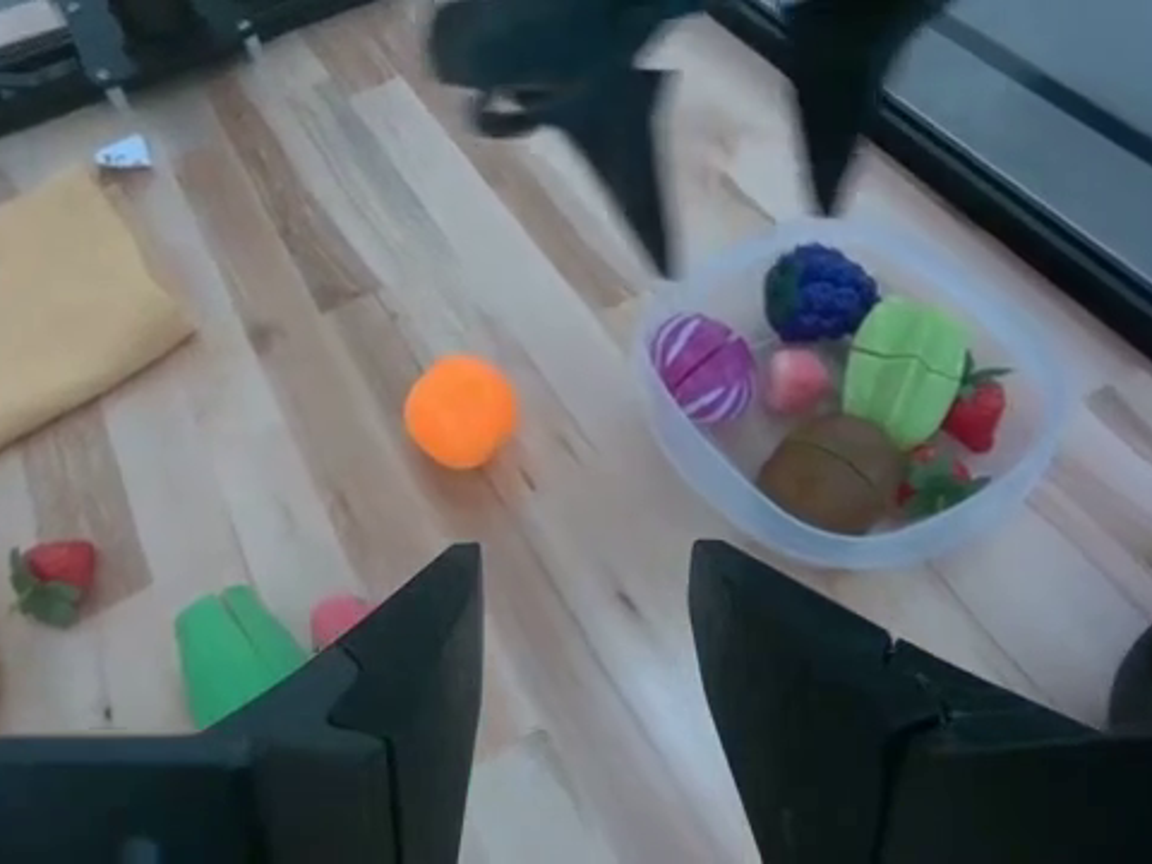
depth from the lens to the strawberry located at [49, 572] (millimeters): 347
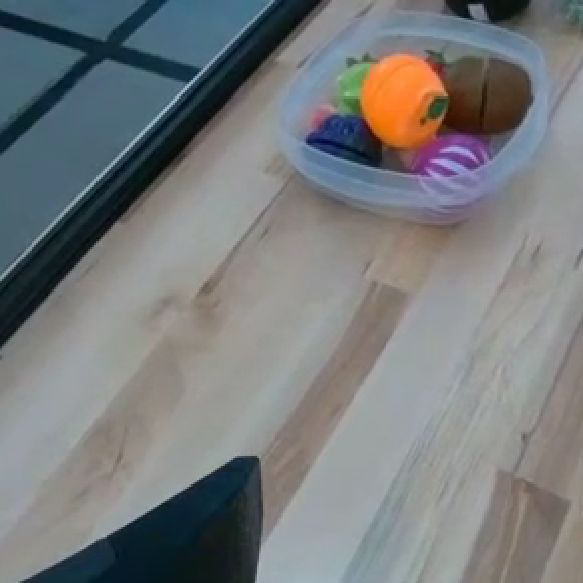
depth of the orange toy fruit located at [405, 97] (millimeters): 398
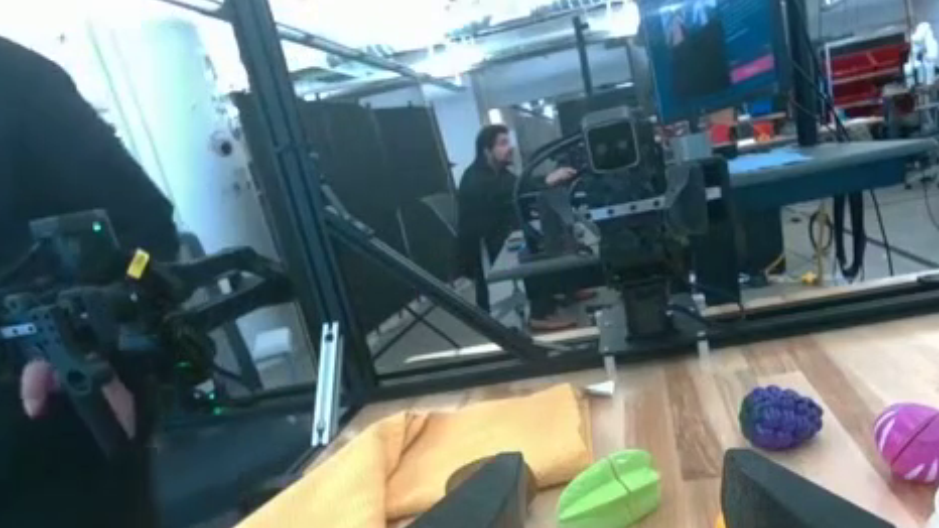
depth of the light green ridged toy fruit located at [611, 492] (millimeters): 434
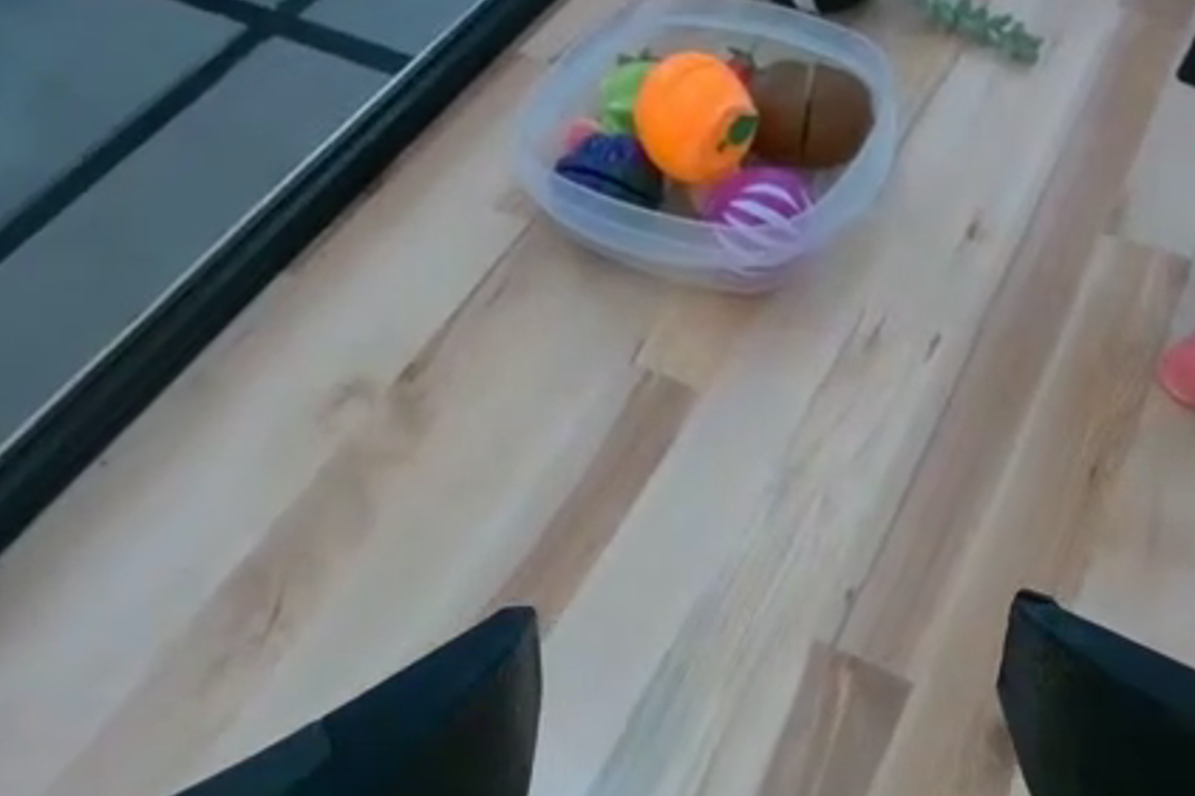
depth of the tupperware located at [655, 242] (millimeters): 407
